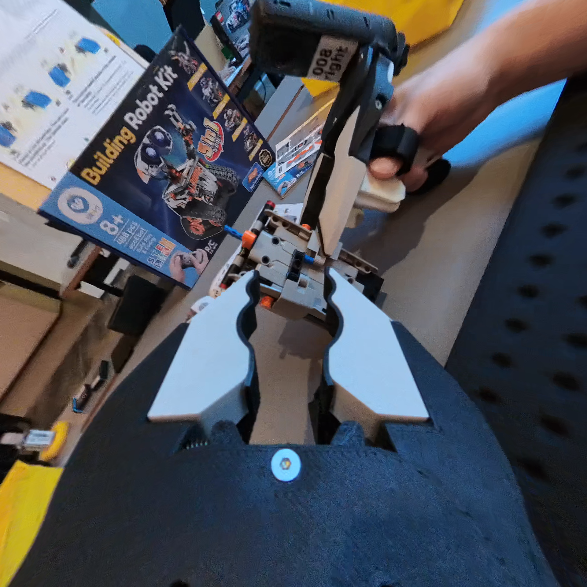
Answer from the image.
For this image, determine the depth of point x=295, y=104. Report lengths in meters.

0.576 meters

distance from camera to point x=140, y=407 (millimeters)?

65 millimeters

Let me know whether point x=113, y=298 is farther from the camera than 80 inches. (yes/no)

Yes

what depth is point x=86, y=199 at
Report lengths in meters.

0.332 meters

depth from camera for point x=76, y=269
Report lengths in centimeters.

137.3 centimeters

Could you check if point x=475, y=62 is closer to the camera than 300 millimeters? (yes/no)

Yes

